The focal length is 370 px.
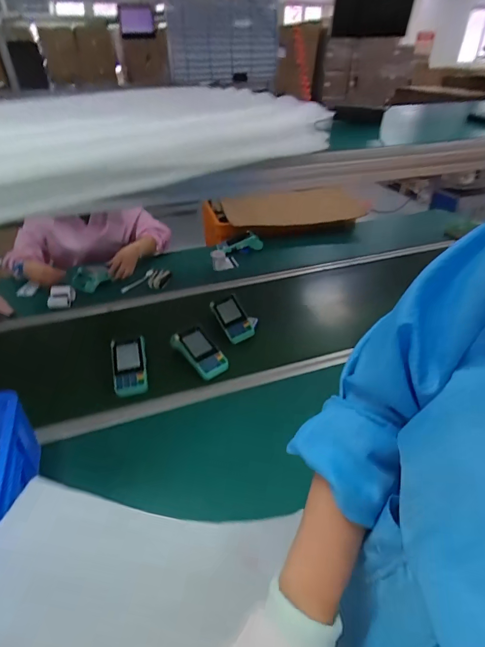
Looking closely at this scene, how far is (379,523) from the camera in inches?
12.85

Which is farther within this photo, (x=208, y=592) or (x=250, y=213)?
(x=250, y=213)

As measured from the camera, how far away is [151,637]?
41.2cm

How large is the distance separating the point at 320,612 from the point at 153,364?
2.221ft

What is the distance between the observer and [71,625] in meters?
0.41

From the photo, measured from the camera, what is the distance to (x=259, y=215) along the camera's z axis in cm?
149.0

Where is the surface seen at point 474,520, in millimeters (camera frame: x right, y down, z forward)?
(115, 97, 182)

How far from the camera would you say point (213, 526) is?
0.49m

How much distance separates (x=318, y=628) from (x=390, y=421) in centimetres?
18.3

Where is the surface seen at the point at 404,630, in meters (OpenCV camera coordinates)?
(0.124, 0.235, 0.281)

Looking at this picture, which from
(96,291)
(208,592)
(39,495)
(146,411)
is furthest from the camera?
(96,291)

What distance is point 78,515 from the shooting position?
479 millimetres

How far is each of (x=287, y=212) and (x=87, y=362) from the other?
973mm

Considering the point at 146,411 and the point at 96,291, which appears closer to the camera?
the point at 146,411

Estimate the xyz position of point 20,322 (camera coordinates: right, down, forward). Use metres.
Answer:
(-0.639, -0.002, 1.057)

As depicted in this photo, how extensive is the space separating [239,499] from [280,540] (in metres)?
0.30

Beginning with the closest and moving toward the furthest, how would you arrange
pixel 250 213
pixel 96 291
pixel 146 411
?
1. pixel 146 411
2. pixel 96 291
3. pixel 250 213

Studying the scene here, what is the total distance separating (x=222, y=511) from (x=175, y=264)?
0.89 meters

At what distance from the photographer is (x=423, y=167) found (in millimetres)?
743

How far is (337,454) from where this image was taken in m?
0.33

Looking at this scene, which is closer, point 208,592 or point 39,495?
point 208,592

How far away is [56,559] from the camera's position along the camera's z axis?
44.6 centimetres

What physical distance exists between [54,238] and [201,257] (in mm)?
542
